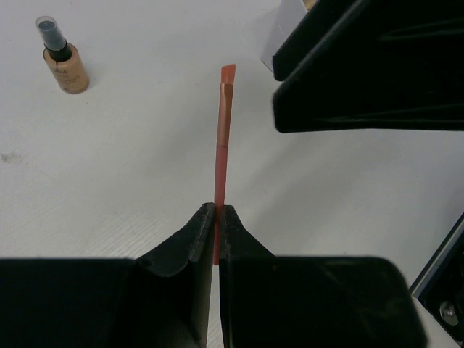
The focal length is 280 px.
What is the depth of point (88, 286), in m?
0.032
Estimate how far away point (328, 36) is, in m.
0.075
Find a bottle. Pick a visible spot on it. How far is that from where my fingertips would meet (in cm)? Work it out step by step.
Where the fingertips would meet: at (218, 210), depth: about 14.9 cm
Bottle: at (61, 57), depth: about 30.7 cm
Forward = object depth - fingertip depth = 30.7 - 14.9 = 15.8 cm
Right of the fingertips: about -17.7 cm
Down from the fingertips: about -15.0 cm
Distance = sqrt(forward^2 + right^2 + down^2) = sqrt(15.8^2 + (-17.7)^2 + (-15.0)^2) = 28.1 cm
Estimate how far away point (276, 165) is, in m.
0.386
